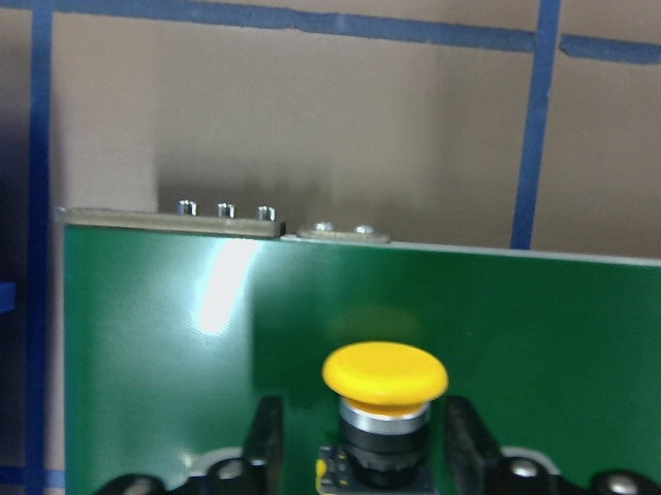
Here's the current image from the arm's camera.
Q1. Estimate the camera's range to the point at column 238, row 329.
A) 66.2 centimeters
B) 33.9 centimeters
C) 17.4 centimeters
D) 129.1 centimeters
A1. C)

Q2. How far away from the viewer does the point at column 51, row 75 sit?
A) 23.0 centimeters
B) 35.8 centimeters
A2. A)

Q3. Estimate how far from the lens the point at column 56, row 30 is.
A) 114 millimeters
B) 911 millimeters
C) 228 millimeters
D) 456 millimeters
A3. C)

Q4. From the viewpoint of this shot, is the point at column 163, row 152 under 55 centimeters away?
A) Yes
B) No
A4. A)

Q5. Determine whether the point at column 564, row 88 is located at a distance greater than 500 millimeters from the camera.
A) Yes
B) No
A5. B)

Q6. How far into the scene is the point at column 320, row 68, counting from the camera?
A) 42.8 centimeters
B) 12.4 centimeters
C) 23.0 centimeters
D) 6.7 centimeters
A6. C)

